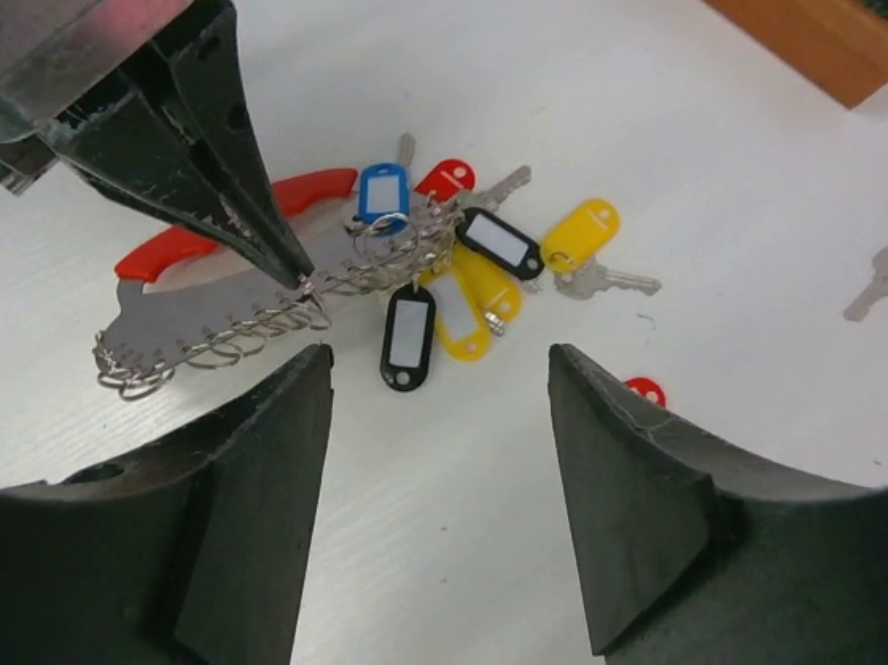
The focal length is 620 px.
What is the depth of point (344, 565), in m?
0.26
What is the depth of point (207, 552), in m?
0.07
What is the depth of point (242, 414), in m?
0.10
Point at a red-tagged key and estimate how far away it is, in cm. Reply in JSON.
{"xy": [451, 175], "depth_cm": 31.3}
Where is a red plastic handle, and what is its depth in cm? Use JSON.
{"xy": [301, 191], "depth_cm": 28.9}
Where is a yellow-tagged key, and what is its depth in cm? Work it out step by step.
Position in the image: (588, 228)
Edge pixels: (565, 219), (595, 253)
Apparent size = sqrt((595 - 565)^2 + (253 - 219)^2) = 45 px
True size: about 2.2 cm
Distance = focal length * true size / apparent size = 620 * 2.2 / 45 = 30.3 cm
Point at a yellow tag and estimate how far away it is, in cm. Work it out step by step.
Position in the image: (460, 330)
Edge pixels: (434, 322), (476, 306)
Apparent size = sqrt((476 - 434)^2 + (322 - 306)^2) = 45 px
True size: about 2.1 cm
Distance = focal length * true size / apparent size = 620 * 2.1 / 45 = 28.9 cm
